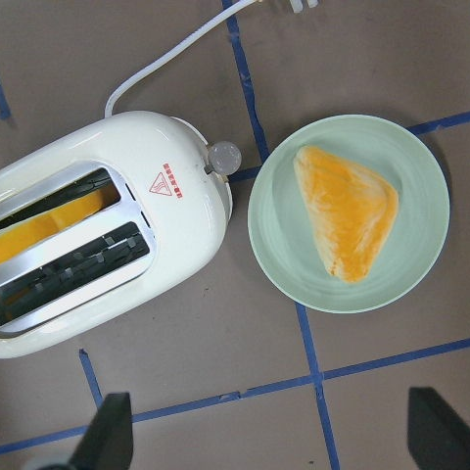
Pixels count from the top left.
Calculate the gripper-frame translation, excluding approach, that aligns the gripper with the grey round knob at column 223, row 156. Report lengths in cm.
1.9 centimetres to the left / 10.0 centimetres up
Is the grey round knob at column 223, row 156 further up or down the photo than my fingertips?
up
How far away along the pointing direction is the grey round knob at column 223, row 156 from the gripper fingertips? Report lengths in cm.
17.6 centimetres
